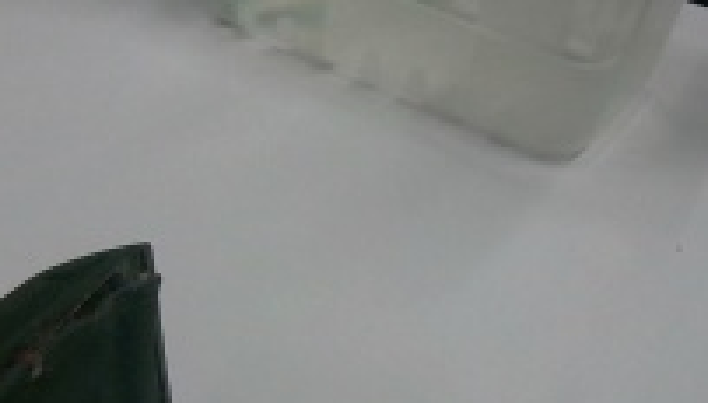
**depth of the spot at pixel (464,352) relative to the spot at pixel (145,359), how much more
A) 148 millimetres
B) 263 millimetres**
A

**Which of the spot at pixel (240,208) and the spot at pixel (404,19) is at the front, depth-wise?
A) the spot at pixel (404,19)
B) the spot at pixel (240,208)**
B

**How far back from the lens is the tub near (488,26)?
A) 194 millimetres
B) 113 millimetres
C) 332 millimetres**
C

